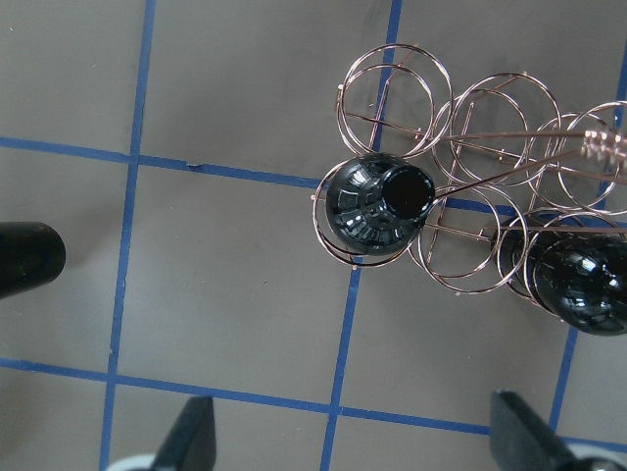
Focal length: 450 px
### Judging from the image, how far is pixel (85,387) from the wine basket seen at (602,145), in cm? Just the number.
52.9

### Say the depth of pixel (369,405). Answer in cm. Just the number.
49.2

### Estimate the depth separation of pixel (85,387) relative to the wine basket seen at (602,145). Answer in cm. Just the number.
33.9

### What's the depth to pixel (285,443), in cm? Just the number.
49.8

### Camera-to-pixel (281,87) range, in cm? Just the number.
45.7

